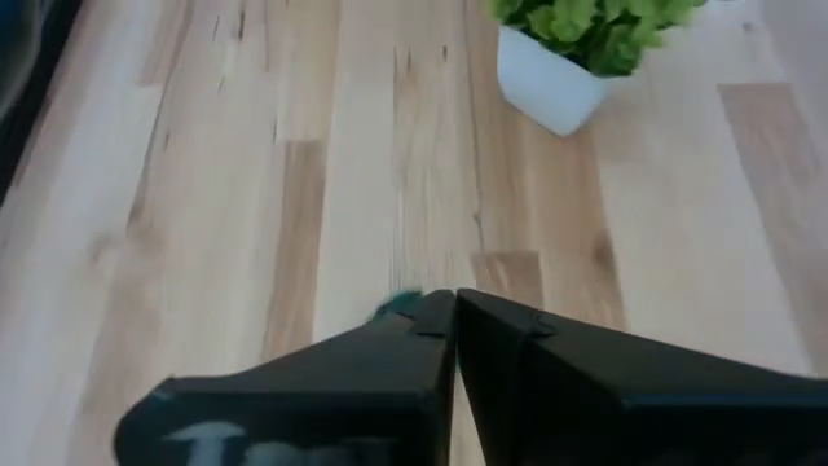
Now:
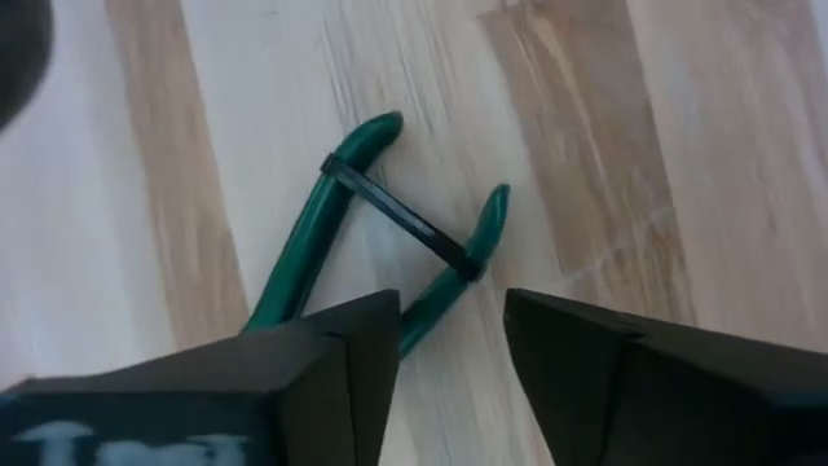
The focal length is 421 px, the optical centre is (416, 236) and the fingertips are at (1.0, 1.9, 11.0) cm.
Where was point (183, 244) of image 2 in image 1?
[281, 334]
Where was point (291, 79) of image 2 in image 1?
[369, 262]
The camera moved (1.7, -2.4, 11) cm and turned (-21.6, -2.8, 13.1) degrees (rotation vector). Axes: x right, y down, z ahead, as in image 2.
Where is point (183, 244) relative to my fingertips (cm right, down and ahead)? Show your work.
Same point in image 1: (281, 334)
Lens distortion: small
Without the rotation = (281, 334) rotated by (21.6, 2.8, -13.1) degrees = (313, 199)
Parallax in x = 313 − 183 = 130 px
Pixels from centre = 313 − 416 = -103 px
Depth = (focal length × move right − pixels from centre × move ahead) / parallax = (421 × 1.7 − (-103) × 11) / 130 = (715.7 − (-1133)) / 130 = 1848.7 / 130 = 14.2 cm
Right of the camera ≈ -8.0 cm
Down from the camera ≈ 0.2 cm
From the fingertips = (right, down, depth) − fingertips = (-8.0, 0.2, 14.2) − (1.0, 1.9, 11.0) = (-9.0, -1.7, 3.2) cm
Between the fingers? no
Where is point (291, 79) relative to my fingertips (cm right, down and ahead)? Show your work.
Same point in image 1: (369, 262)
Lens distortion: small
Without the rotation = (369, 262) rotated by (21.6, 2.8, -13.1) degrees = (377, 109)
Parallax in x = 377 − 291 = 86 px
Pixels from centre = 377 − 416 = -39 px
Depth = (focal length × move right − pixels from centre × move ahead) / parallax = (421 × 1.7 − (-39) × 11) / 86 = (715.7 − (-429)) / 86 = 1144.7 / 86 = 13.3 cm
Right of the camera = (x − centre x) × depth / focal length = (291 − 416) × 13.3 / 421 = -3.9 cm
Down from the camera = (y − centre y) × depth / focal length = (79 − 236) × 13.3 / 421 = -5.0 cm
From the fingertips = (right, down, depth) − fingertips = (-3.9, -5.0, 13.3) − (1.0, 1.9, 11.0) = (-4.9, -6.9, 2.3) cm
Between the fingers? no
